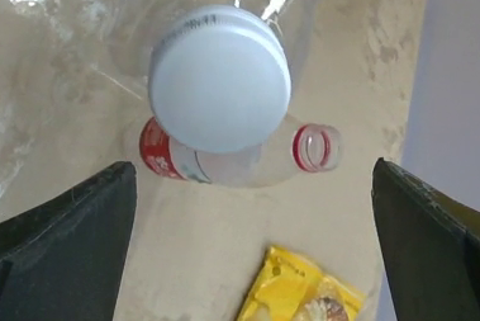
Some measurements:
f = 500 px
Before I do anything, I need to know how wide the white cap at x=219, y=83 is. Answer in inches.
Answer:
1.5 in.
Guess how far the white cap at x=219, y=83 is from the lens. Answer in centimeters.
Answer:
13.2 cm.
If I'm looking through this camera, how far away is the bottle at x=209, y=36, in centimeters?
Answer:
12.8 cm.
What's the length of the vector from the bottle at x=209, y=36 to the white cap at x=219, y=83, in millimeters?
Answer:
13 mm.
